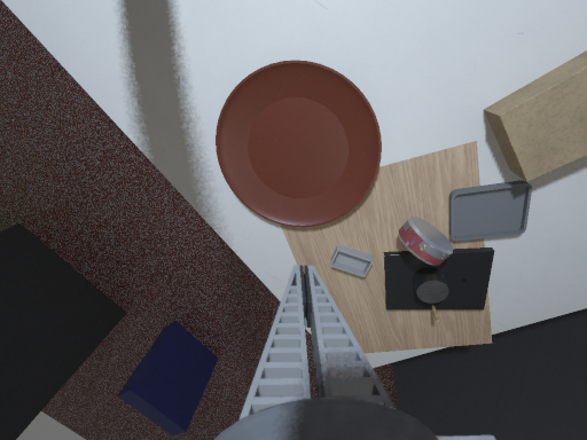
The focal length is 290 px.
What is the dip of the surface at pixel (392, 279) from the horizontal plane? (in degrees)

0°.

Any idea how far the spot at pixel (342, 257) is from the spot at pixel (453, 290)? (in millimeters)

221mm.

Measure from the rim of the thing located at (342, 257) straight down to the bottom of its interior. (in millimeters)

17mm.

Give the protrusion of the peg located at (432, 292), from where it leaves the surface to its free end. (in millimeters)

38mm.

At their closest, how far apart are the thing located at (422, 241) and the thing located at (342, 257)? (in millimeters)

80mm.

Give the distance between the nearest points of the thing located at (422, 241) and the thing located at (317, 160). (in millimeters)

81mm.

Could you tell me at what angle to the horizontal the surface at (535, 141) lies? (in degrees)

0°.

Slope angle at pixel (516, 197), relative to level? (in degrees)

0°.

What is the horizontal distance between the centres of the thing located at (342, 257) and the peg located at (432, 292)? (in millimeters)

148mm.

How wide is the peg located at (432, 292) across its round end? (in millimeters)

54mm.

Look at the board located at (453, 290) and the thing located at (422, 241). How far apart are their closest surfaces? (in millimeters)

19mm.

